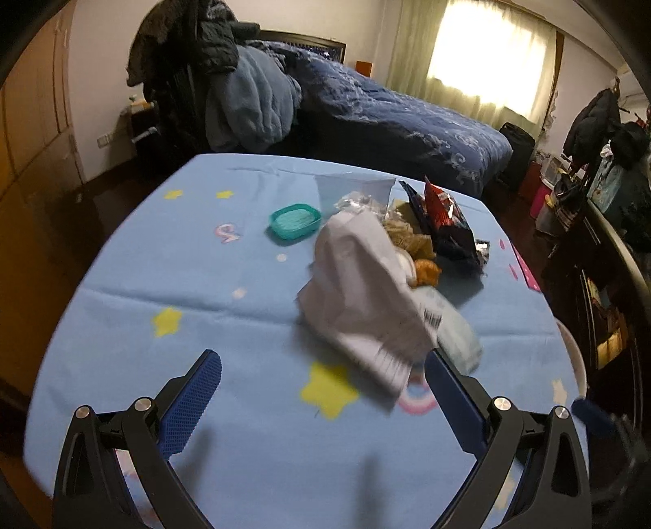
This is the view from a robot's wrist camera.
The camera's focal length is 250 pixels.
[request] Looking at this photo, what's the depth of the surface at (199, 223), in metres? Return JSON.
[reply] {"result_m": 0.250}
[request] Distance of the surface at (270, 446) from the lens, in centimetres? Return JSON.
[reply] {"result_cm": 12.3}
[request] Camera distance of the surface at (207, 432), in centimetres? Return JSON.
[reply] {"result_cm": 12.2}
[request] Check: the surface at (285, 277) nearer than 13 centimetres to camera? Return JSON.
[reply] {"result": false}
